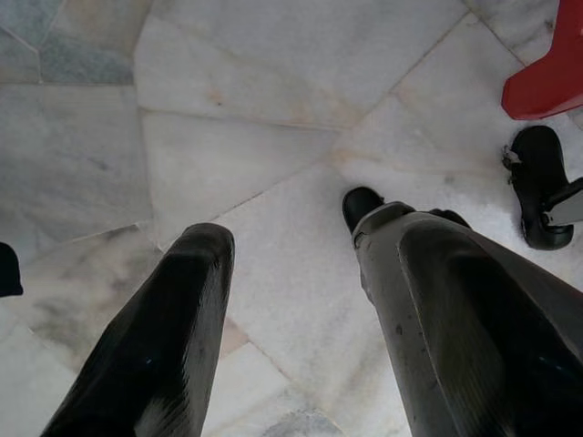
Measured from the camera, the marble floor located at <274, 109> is sixty centimetres away.
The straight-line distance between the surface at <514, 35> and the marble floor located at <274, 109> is thirty-eight centimetres.
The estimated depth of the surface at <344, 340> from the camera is sixty-four centimetres.
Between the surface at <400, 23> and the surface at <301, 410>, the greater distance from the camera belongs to the surface at <301, 410>.
